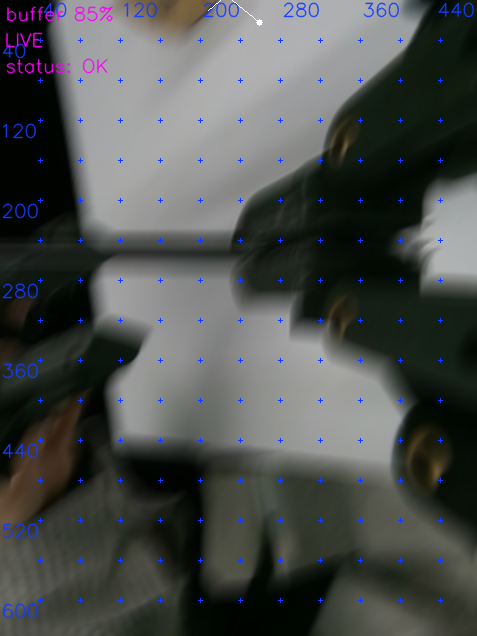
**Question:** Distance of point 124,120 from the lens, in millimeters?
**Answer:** 398

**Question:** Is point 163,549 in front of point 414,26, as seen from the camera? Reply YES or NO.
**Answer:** NO

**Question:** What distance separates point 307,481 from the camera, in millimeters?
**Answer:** 1167

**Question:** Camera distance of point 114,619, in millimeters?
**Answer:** 262

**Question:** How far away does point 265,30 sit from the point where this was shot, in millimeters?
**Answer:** 259

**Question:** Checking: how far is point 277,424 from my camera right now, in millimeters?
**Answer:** 295

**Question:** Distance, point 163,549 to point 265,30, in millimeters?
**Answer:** 348

